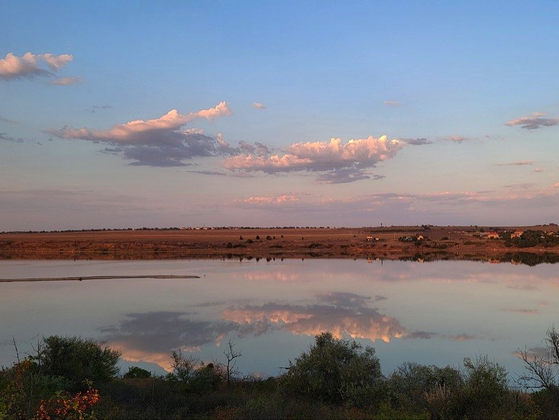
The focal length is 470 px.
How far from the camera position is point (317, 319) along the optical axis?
77.2ft

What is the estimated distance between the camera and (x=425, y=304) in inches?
1073

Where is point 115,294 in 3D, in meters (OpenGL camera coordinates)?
(-11.48, -5.94, -34.24)

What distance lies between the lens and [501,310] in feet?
82.8

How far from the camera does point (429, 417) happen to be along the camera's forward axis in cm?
855

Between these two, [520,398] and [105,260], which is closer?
[520,398]

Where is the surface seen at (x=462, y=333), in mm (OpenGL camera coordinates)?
(7866, -5295, -19818)

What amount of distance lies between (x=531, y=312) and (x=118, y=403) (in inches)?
855

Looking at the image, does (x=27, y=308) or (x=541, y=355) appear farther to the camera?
(x=27, y=308)

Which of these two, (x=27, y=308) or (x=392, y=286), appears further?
(x=392, y=286)

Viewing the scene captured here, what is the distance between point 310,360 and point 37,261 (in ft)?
207

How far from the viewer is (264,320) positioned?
77.8 ft

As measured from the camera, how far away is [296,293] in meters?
32.2

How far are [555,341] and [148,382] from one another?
10.5 meters

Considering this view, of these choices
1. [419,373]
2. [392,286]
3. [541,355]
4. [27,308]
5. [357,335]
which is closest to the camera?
[419,373]

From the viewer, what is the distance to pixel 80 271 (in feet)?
163

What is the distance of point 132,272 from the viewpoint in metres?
47.9

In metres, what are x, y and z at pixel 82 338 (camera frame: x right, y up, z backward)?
(-8.22, -5.36, -20.46)

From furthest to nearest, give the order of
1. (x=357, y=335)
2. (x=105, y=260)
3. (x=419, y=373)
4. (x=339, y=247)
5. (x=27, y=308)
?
(x=339, y=247)
(x=105, y=260)
(x=27, y=308)
(x=357, y=335)
(x=419, y=373)

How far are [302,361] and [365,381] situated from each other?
192 centimetres

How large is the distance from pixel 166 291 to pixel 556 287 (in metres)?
27.8

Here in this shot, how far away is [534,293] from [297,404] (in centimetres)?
2601

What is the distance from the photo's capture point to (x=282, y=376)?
1337cm
